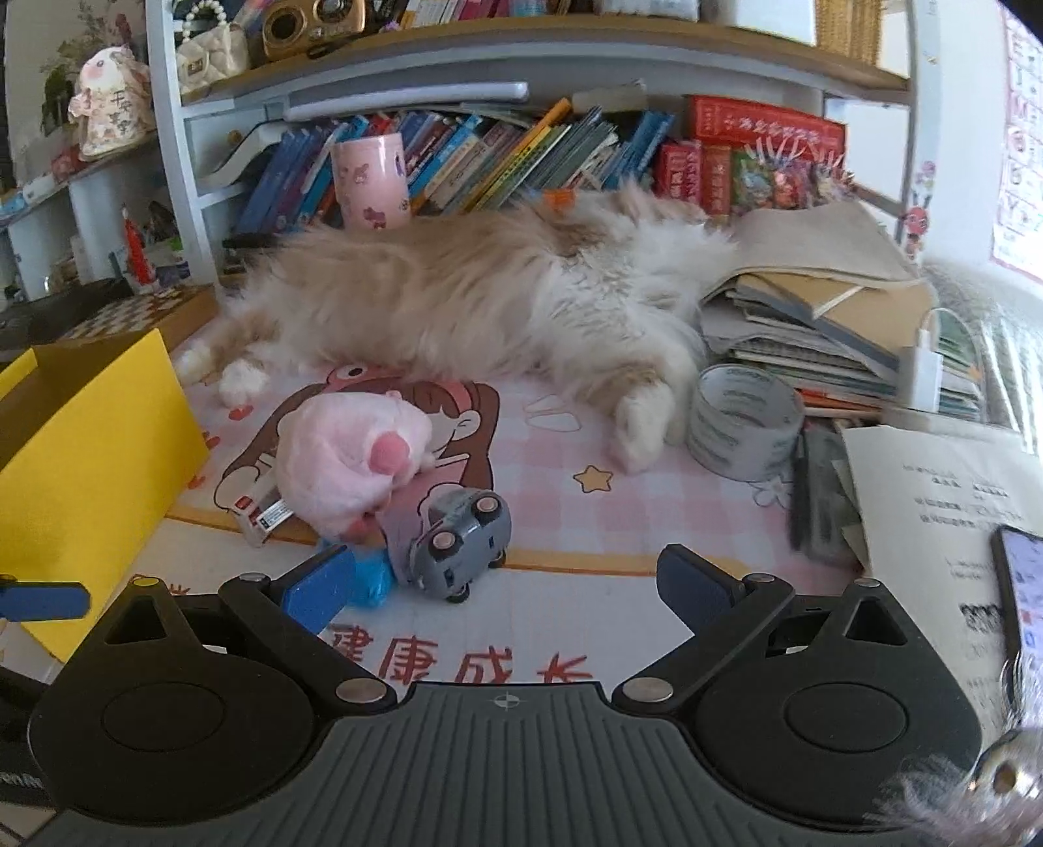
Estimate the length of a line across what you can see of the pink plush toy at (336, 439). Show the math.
Physical size ≈ 6.9 cm
Edges: (301, 403), (390, 494)
Size in pixels = √((390 − 301)² + (494 − 403)²) = 127 px
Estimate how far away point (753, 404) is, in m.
0.331
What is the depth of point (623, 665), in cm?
20.9
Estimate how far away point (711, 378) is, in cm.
33.0
